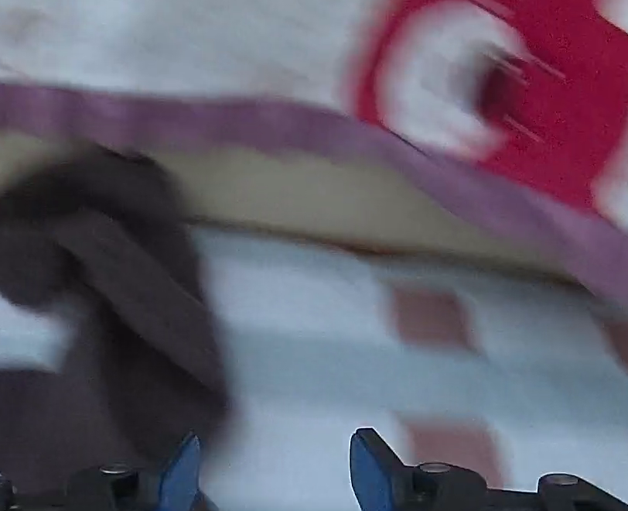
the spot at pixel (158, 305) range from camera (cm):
32.8
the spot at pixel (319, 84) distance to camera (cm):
36.1
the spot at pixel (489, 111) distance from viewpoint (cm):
33.3
